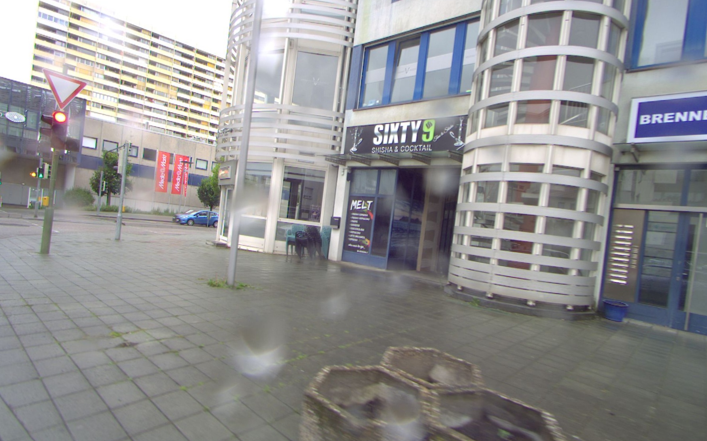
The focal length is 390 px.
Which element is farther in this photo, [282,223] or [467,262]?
[282,223]

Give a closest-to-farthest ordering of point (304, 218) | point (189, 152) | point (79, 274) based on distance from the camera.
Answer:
point (79, 274) < point (304, 218) < point (189, 152)

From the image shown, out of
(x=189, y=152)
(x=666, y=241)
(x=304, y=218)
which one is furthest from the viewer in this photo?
(x=189, y=152)

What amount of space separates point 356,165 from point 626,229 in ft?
24.6

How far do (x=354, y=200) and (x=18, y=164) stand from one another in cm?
5157

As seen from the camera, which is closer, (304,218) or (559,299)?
(559,299)

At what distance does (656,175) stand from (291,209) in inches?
405

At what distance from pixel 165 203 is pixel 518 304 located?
57.5 m

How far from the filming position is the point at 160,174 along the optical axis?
49.6m

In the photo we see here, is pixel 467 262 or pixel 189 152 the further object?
pixel 189 152

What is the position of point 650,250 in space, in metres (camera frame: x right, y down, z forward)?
(5.89, 0.58, 7.84)

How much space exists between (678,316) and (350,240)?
334 inches

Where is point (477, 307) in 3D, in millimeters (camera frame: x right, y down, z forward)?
(2395, 1625, 7503)

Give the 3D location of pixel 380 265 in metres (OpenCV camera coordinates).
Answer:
(0.83, 1.36, 12.06)

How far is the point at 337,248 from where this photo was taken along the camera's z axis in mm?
13093

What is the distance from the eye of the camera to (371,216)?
12.5 m

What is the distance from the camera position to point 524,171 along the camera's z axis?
8476mm

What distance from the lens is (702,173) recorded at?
27.2 ft

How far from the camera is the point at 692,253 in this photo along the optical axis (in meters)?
8.61

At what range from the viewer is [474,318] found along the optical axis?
6.54 meters

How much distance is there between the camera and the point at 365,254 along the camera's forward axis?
12498 millimetres

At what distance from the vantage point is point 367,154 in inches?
477

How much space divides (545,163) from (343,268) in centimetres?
613
